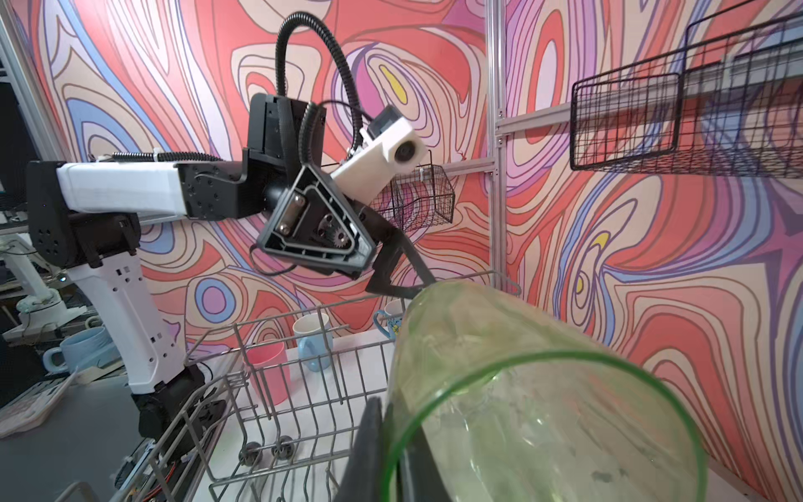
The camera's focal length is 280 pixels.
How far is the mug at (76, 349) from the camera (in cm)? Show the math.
Actual size ~ 9.8 cm
Edge pixels: (70, 335), (85, 368)
Size in the image = sqrt((85 - 70)**2 + (368 - 335)**2) = 36 px
Distance = focal length * actual size / size in the image = 280 * 9.8 / 36 = 76.2 cm
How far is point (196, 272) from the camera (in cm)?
71.4
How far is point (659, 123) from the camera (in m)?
0.405
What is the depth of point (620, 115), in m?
0.438
